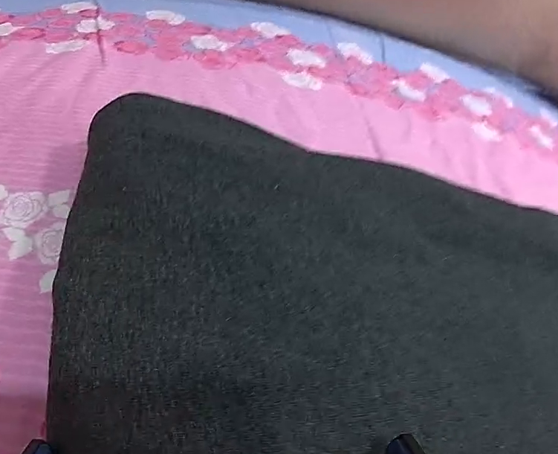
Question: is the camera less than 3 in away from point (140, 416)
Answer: no

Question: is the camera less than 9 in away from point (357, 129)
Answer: no

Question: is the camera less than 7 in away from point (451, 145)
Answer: no

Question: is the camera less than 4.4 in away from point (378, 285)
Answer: no

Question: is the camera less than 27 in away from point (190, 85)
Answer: yes

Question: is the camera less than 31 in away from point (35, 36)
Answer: yes

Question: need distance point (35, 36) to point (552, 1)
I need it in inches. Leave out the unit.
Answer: 22.3

